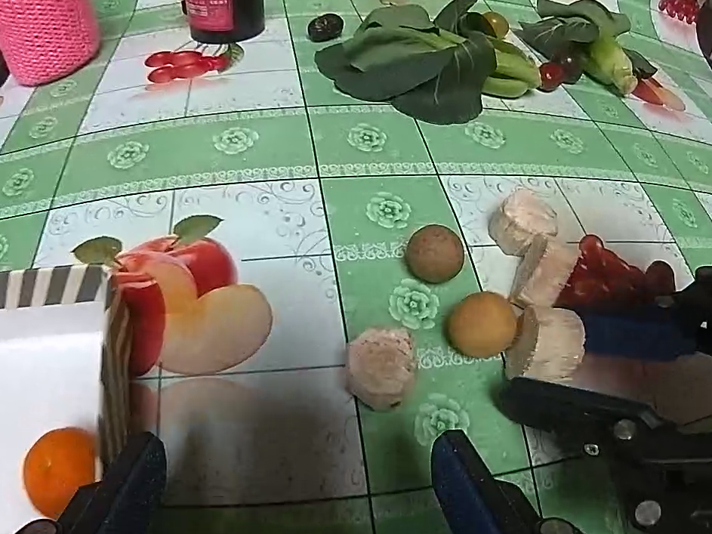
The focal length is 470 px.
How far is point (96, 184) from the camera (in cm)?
21.3
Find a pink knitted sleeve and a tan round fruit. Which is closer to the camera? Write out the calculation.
Pink knitted sleeve: at (37, 6), depth ≈ 22.4 cm
Tan round fruit: at (481, 326), depth ≈ 15.1 cm
Compare the depths: 15.1 < 22.4
Closer to the camera: tan round fruit
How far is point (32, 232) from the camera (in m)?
0.199
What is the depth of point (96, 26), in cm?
28.2
